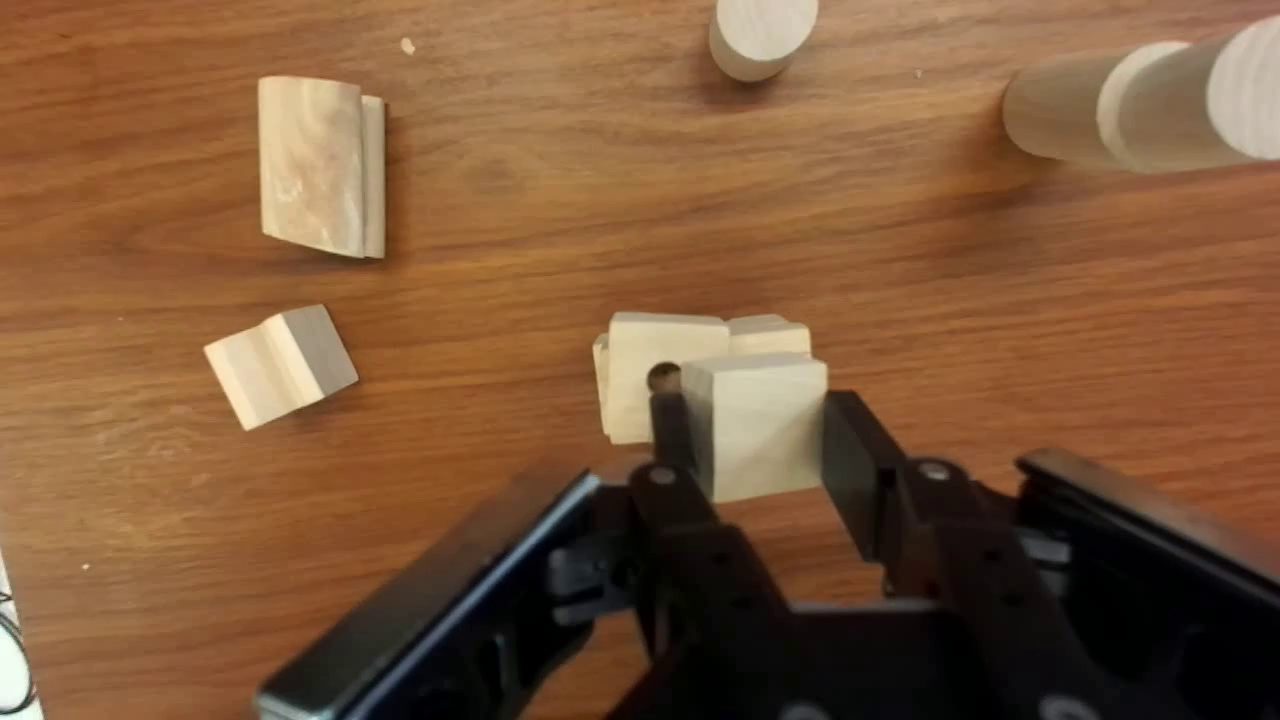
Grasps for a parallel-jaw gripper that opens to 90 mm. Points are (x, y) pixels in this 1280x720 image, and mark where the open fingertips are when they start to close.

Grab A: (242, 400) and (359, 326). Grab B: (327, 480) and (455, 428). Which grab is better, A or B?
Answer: A

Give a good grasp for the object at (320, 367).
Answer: [[200, 381], [403, 347]]

